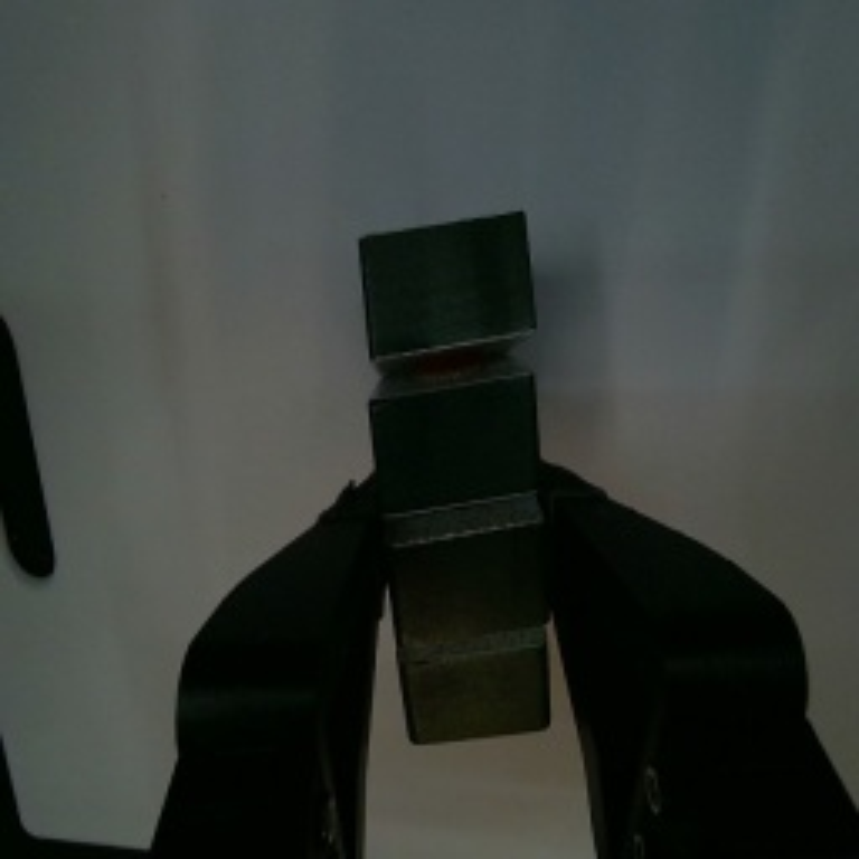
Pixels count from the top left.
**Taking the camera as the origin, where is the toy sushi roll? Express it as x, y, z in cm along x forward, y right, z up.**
10.7, 0.4, 2.0

